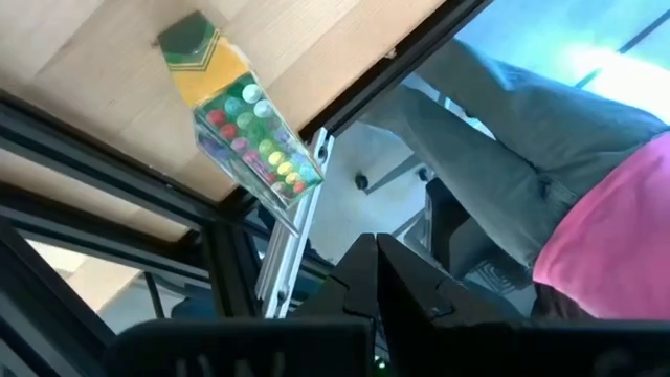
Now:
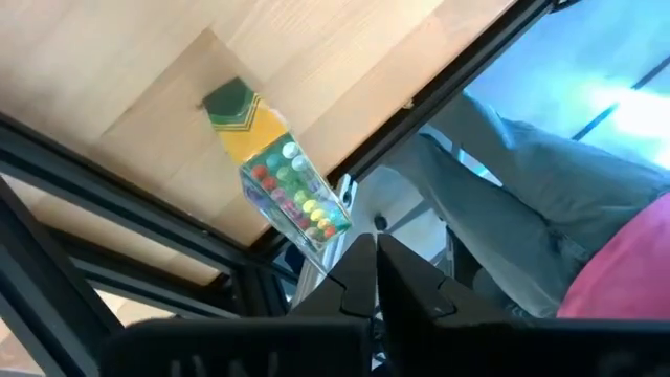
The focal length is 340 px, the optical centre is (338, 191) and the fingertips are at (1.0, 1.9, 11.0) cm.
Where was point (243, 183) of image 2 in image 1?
[198, 131]
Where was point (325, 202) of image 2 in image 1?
[293, 155]
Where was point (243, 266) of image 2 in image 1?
[213, 222]
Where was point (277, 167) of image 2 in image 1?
[237, 113]
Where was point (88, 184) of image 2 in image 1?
[36, 135]
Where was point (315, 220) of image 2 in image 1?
[283, 174]
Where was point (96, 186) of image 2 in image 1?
[47, 137]
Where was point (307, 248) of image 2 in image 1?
[274, 205]
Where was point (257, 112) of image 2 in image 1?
[215, 50]
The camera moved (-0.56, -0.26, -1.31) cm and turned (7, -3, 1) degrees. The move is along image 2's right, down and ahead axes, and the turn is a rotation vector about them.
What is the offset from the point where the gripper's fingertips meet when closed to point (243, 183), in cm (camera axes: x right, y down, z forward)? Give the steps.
Match in image 1: (198, 131)
Lens distortion: small
With the camera's turn undone = (198, 131) rotated by (-7, 3, -1) degrees = (219, 176)
Disparity in x = 219 − 243 = -24 px
Pixels from centre = 219 − 338 = -119 px
Depth = (focal length × move right − pixels from centre × move ahead) ÷ disparity = (340 × (-0.56) − (-119) × (-1.31)) ÷ (-24) = (-190.4 − 155.89) ÷ (-24) = -346.29 ÷ (-24) = 14.4 cm
Right of the camera = (x − centre x) × depth ÷ focal length = (243 − 338) × 14.4 ÷ 340 = -4.0 cm
Down from the camera = (y − centre y) × depth ÷ focal length = (183 − 191) × 14.4 ÷ 340 = -0.3 cm
From the fingertips = (right, down, depth) − fingertips = (-4.0, -0.3, 14.4) − (1.0, 1.9, 11.0) = (-5.0, -2.2, 3.4) cm
Would closing now pinch that exact spot? no
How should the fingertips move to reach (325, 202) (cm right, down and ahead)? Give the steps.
Match in image 1: (293, 155)
Lens distortion: small
With the camera's turn undone = (293, 155) rotated by (-7, 3, -1) degrees = (311, 197)
Disparity in x = 311 − 325 = -14 px
Pixels from centre = 311 − 338 = -27 px
Depth = (focal length × move right − pixels from centre × move ahead) ÷ disparity = (340 × (-0.56) − (-27) × (-1.31)) ÷ (-14) = (-190.4 − 35.37) ÷ (-14) = -225.77 ÷ (-14) = 16.1 cm
Right of the camera = (x − centre x) × depth ÷ focal length = (325 − 338) × 16.1 ÷ 340 = -0.6 cm
Down from the camera = (y − centre y) × depth ÷ focal length = (202 − 191) × 16.1 ÷ 340 = 0.5 cm
From the fingertips = (right, down, depth) − fingertips = (-0.6, 0.5, 16.1) − (1.0, 1.9, 11.0) = (-1.6, -1.4, 5.1) cm
Would closing now pinch that exact spot? no
